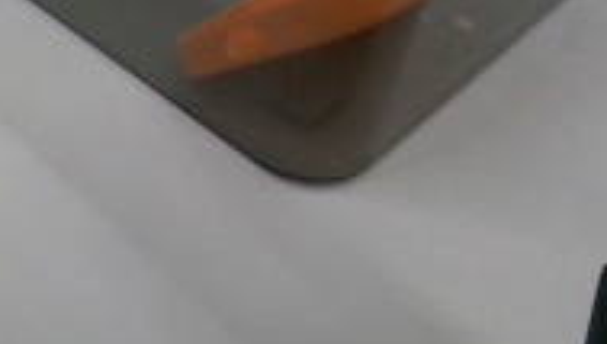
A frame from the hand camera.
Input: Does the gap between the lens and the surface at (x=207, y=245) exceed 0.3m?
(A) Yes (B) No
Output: (B) No
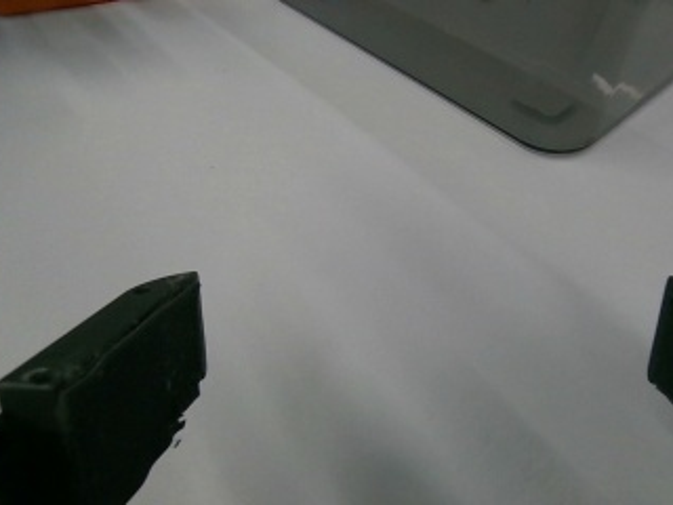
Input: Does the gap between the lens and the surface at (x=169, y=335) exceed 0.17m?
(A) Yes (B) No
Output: (B) No
